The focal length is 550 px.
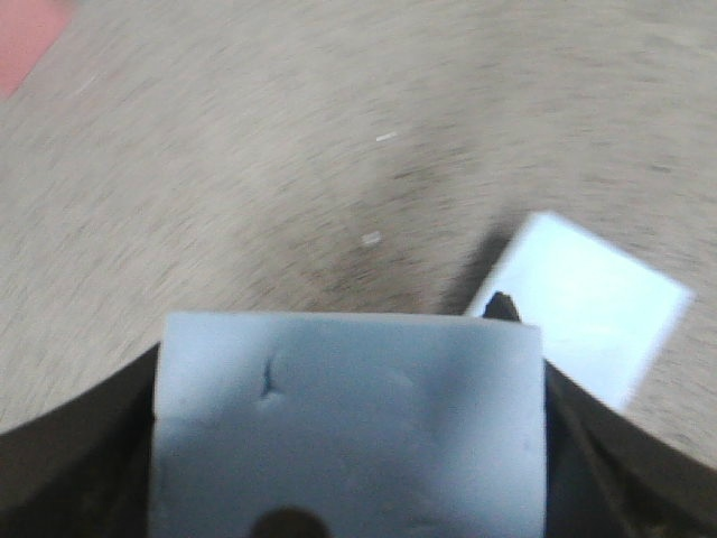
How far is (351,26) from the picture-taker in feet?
0.97

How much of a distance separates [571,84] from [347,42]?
0.12m

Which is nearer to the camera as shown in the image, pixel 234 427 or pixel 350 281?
pixel 234 427

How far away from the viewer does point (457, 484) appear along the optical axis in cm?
7.9

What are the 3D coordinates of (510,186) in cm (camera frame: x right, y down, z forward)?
(7.2, -2.8, 26.4)

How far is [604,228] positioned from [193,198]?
203mm

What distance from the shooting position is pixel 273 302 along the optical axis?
10.63 inches

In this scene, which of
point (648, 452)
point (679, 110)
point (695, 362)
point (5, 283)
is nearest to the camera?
point (648, 452)

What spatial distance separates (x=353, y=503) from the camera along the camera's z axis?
78mm

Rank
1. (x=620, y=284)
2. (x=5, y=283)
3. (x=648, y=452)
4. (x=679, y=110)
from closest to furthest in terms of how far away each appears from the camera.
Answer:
1. (x=648, y=452)
2. (x=620, y=284)
3. (x=679, y=110)
4. (x=5, y=283)

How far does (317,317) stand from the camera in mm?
82

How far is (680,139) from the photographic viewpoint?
0.841 feet

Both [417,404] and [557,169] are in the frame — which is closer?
[417,404]

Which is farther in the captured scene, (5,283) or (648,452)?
(5,283)

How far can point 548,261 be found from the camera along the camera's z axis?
195 millimetres

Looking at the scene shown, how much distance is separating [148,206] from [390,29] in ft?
0.52

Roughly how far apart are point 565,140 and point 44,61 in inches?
11.57

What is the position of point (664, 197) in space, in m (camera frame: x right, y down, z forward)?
(0.139, -0.021, 0.252)

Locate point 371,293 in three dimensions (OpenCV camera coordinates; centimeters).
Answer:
(0.6, 2.3, 26.3)

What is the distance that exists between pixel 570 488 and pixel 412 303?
6.97 inches

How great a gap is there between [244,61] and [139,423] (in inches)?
10.07

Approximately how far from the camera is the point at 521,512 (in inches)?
3.12

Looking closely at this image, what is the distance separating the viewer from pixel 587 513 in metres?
0.08
